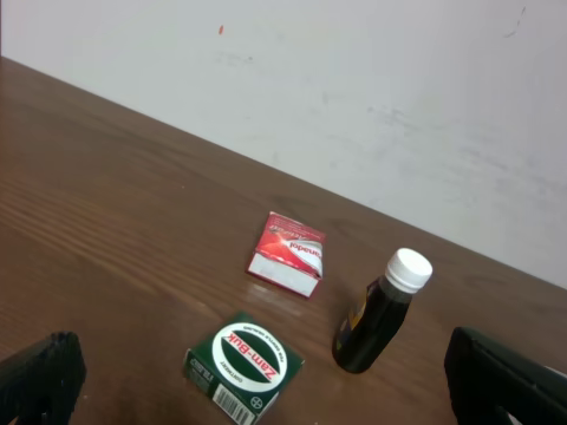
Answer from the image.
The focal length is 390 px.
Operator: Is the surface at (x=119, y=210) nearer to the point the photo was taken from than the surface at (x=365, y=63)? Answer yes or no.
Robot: Yes
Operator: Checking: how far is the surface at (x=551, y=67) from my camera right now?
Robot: I'd estimate 49.3 centimetres.
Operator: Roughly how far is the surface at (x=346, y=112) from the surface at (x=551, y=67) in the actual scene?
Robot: Around 25.0 centimetres, point to point.
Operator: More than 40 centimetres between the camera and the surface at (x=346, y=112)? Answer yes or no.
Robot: Yes
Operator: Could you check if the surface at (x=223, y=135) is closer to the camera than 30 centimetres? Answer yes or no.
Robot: No
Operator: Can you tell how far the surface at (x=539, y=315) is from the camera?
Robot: Maybe 53.3 centimetres.
